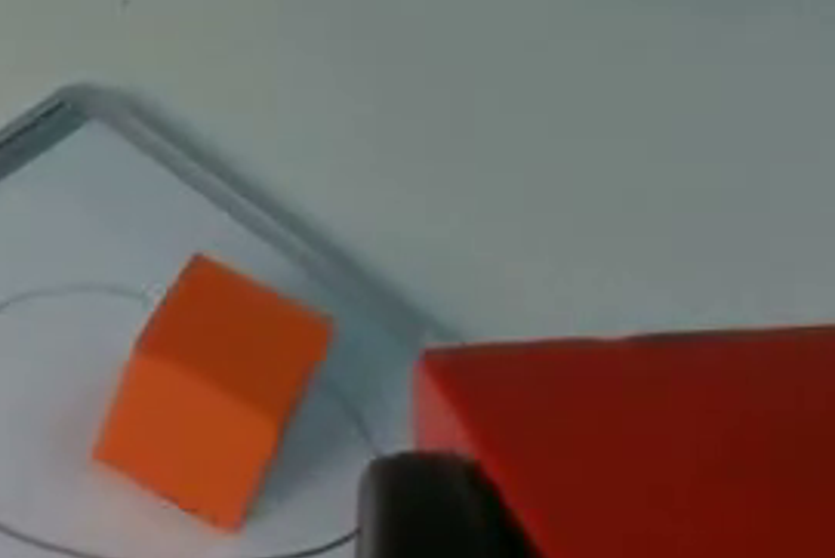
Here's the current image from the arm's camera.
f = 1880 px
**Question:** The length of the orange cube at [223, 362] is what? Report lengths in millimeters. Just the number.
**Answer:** 71

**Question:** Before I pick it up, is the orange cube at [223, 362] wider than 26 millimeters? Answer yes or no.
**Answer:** Yes.

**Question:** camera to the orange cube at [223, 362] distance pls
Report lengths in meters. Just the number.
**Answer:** 0.548

